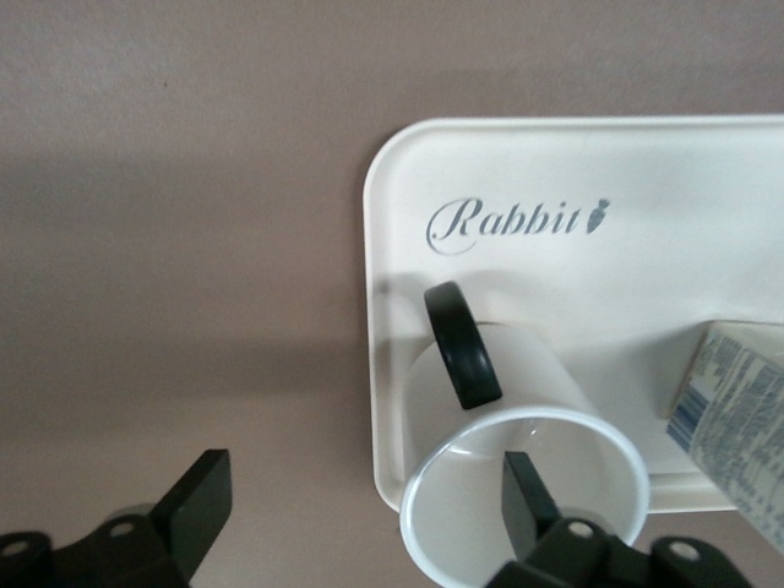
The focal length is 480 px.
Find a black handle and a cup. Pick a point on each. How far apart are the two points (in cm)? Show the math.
Black handle: pixel (462, 346), depth ≈ 17.1 cm
Cup: pixel (490, 406), depth ≈ 17.2 cm
Gap in the image plane ≈ 2.4 cm
Depth gap = 17.2 - 17.1 = 0.1 cm
Total distance = sqrt(gap in the image plane^2 + depth gap^2) = sqrt(2.4^2 + 0.1^2) = 2.4 cm
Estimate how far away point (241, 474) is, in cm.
27.5
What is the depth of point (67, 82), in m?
0.201
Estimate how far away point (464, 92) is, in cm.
20.8
